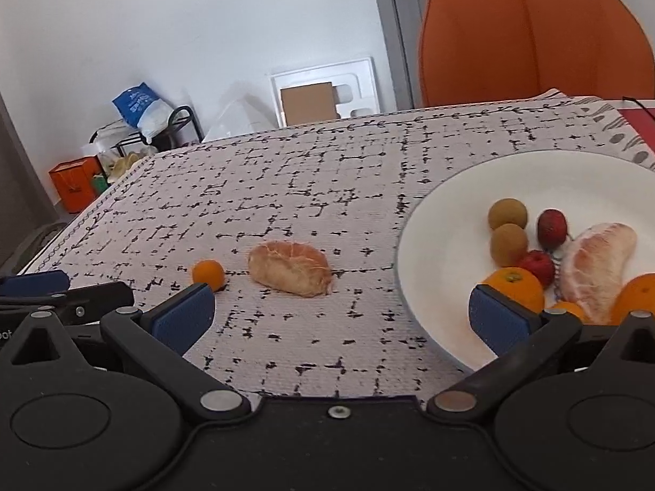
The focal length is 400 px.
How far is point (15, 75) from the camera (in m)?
1.927
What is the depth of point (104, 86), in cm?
191.5
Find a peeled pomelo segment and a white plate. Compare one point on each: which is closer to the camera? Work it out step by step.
Peeled pomelo segment: at (289, 268), depth: about 26.9 cm
White plate: at (441, 319), depth: about 18.9 cm
Comparison: 18.9 < 26.9
Closer: white plate
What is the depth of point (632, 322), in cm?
7.0
